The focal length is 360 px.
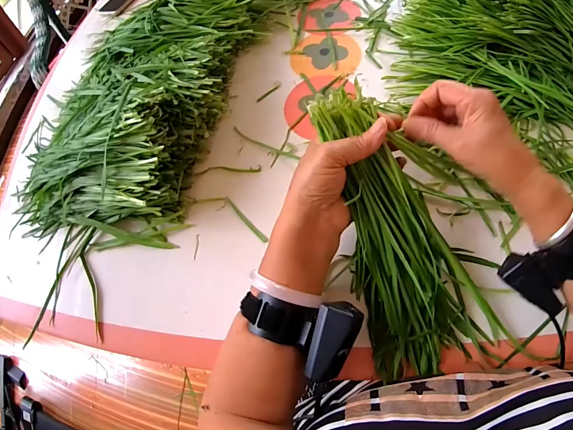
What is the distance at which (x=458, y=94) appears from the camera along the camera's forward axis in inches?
10.31

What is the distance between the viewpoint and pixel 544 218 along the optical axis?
9.28 inches

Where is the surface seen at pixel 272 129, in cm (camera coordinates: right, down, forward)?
(-1.9, -10.1, 41.8)

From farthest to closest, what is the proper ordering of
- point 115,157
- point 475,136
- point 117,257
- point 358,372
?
1. point 117,257
2. point 115,157
3. point 358,372
4. point 475,136

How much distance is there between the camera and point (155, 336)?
1.195 ft

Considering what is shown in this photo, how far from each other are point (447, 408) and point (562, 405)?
9.3 cm

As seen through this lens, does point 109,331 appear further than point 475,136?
Yes

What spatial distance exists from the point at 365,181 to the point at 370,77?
190 millimetres

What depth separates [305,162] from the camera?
30.1 cm

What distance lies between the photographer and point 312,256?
0.994 ft

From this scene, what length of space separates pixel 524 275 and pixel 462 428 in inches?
5.71

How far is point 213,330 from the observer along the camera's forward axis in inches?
13.91

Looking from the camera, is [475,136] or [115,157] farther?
[115,157]

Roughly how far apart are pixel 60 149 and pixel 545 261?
0.583m

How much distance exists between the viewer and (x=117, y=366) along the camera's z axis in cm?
109.7

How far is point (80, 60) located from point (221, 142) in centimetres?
43.4

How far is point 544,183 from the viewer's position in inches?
8.87

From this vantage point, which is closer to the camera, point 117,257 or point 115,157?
point 115,157

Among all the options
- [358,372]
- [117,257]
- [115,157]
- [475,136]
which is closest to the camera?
[475,136]

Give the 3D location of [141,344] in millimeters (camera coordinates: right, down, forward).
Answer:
(-173, 144, 365)

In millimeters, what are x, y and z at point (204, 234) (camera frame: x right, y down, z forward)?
(-93, 21, 391)

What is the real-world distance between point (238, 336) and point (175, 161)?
0.216 metres

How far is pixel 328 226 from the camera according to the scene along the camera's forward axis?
0.306 metres
